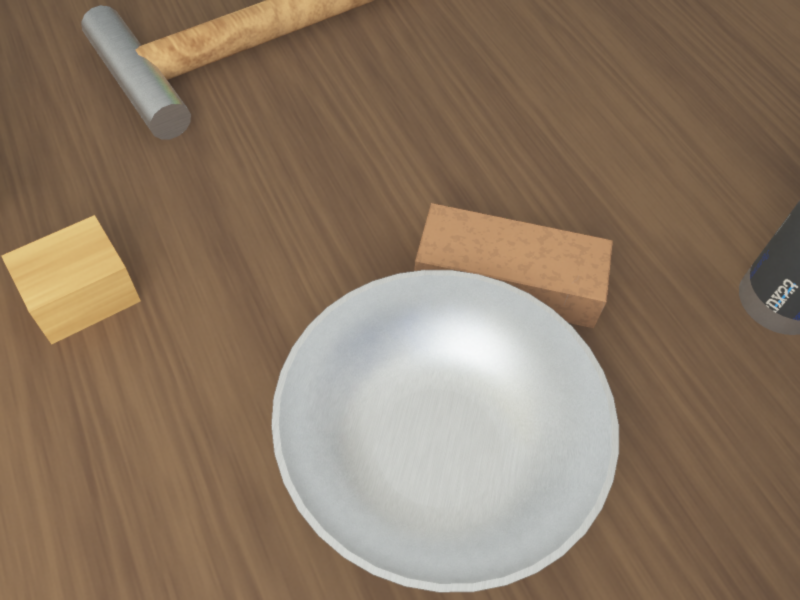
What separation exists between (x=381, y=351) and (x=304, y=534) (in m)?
0.097

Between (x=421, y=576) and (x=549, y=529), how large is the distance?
6.1 cm

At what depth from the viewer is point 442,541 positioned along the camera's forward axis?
0.343 m

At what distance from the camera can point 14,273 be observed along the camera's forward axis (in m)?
0.384

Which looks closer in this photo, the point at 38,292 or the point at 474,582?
the point at 474,582

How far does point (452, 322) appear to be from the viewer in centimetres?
39.3

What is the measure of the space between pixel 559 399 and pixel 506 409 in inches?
1.10

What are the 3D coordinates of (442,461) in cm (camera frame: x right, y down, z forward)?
(2.1, 7.8, 36.8)

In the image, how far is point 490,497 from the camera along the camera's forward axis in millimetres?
359

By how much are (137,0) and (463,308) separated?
355 millimetres

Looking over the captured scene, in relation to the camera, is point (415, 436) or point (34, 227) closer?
point (415, 436)

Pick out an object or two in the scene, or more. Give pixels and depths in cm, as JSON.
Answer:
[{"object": "bowl", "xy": [445, 431], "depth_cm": 37.7}, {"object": "block", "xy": [71, 279], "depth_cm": 38.3}]

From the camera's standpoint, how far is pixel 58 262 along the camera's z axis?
38.9cm

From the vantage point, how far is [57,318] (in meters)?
0.387

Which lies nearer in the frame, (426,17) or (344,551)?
(344,551)

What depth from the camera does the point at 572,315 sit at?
41.1cm

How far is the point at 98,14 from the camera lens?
503 millimetres

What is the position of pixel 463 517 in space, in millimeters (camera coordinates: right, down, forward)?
(29, 101, 353)
